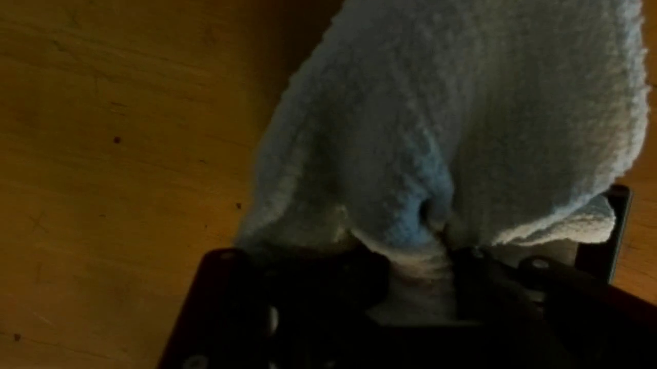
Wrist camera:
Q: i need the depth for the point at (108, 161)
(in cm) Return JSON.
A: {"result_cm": 26.0}
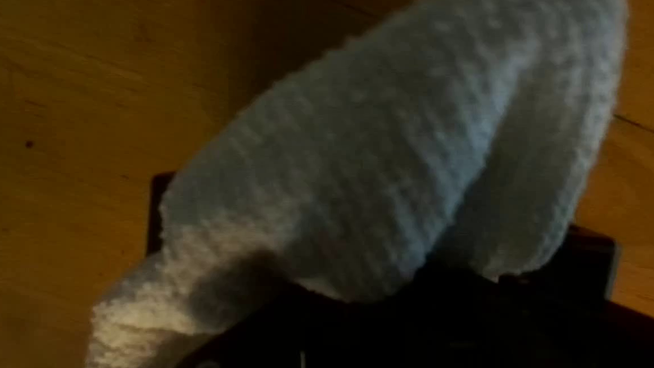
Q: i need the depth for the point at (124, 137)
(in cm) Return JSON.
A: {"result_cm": 24.8}
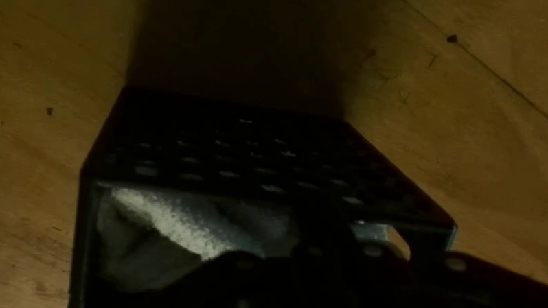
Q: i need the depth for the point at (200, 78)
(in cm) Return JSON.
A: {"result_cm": 28.8}
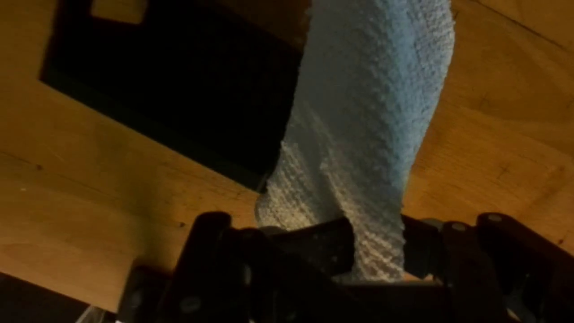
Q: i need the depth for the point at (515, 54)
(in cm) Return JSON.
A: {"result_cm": 28.4}
